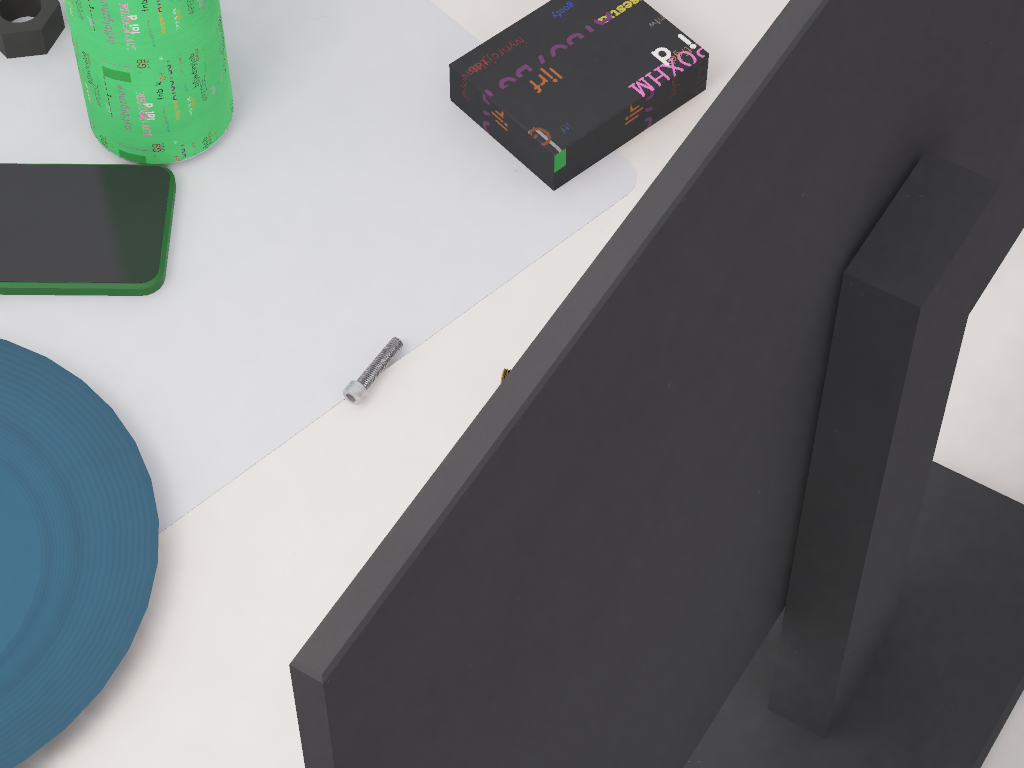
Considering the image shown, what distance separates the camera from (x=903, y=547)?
0.889 meters

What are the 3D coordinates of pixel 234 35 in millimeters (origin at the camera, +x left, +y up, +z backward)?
(131, 164, -1155)

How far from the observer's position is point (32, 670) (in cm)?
94.7

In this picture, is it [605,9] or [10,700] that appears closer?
[10,700]

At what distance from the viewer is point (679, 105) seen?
3.696 feet

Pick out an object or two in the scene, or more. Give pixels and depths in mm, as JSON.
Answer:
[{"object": "bolt", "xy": [371, 372], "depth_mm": 1033}, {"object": "nut", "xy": [29, 31], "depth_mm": 1135}]

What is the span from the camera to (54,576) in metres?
0.976

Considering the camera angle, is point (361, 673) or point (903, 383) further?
point (903, 383)

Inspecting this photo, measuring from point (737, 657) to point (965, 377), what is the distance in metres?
0.247

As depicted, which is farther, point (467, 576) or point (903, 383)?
point (903, 383)

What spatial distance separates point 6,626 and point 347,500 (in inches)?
5.72

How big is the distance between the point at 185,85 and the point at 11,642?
0.261 metres

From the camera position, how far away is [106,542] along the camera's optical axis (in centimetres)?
97.8

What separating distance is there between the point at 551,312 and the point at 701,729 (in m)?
0.268

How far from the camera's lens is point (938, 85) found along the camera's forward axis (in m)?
0.727

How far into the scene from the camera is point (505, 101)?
1.096m

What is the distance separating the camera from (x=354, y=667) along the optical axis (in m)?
0.487

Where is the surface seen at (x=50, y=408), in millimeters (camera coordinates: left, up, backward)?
(191, -10, -1015)
